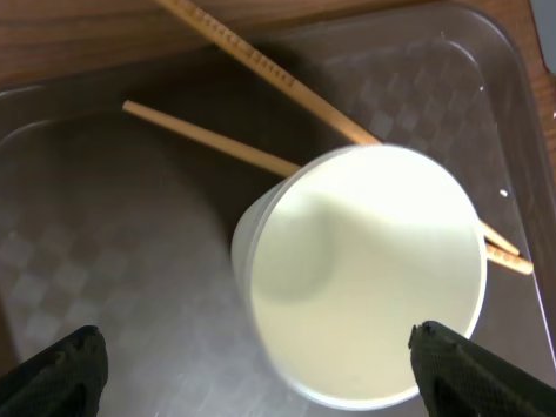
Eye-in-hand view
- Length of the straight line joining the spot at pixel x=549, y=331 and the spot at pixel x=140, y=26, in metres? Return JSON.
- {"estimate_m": 0.29}
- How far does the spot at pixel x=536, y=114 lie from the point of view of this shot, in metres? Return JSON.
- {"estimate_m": 0.24}
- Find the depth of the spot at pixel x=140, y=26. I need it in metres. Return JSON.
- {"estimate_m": 0.17}
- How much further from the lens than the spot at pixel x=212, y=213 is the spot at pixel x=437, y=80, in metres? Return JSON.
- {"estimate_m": 0.04}
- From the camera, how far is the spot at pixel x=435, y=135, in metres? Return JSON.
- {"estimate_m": 0.22}
